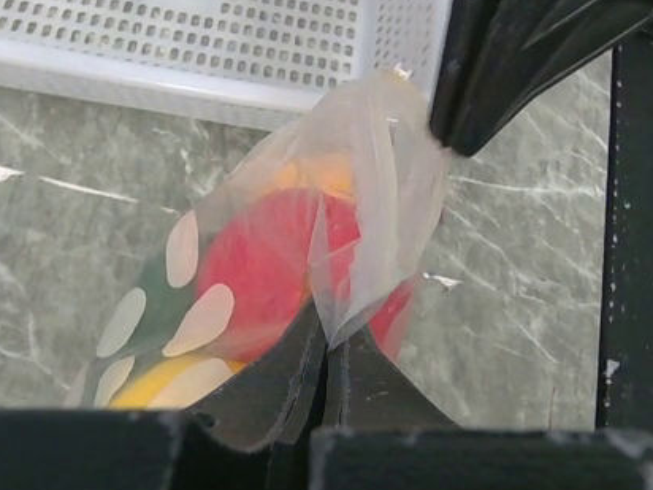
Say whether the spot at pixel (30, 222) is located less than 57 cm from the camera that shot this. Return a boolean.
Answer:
True
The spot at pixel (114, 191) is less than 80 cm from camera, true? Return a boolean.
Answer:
True
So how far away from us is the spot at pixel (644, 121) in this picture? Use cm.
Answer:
Roughly 49.5 cm.
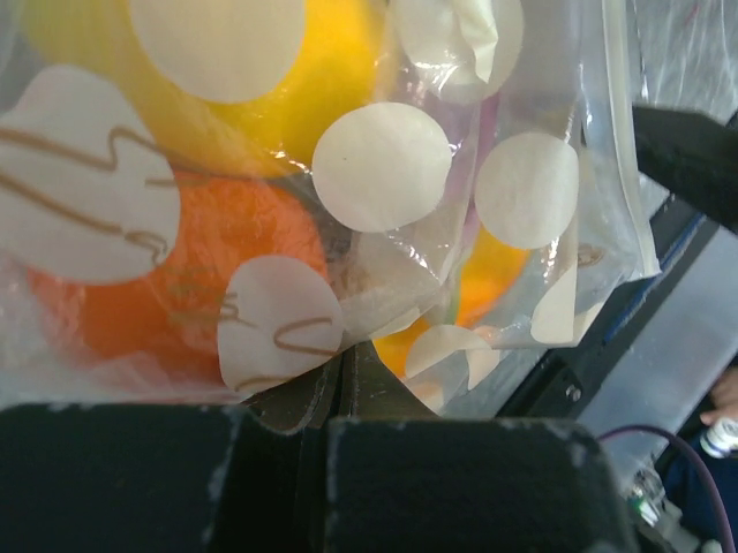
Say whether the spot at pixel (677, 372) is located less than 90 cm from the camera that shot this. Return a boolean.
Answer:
True
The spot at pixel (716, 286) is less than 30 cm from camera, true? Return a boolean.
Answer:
False
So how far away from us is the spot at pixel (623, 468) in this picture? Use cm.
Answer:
Roughly 63.9 cm.
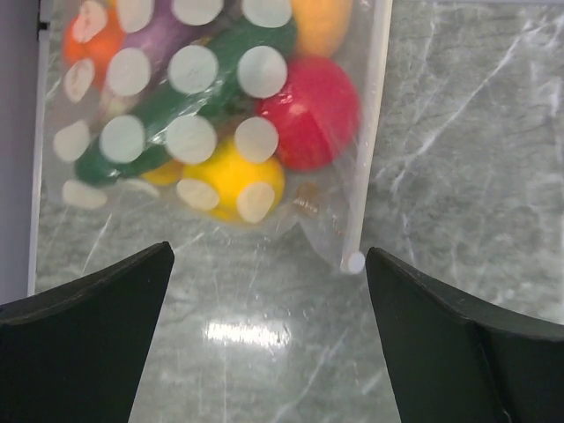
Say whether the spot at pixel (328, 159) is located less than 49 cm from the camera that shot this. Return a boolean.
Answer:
True
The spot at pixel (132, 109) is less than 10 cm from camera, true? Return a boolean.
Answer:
False
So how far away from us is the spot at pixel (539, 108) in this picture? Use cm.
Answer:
Roughly 28.1 cm.
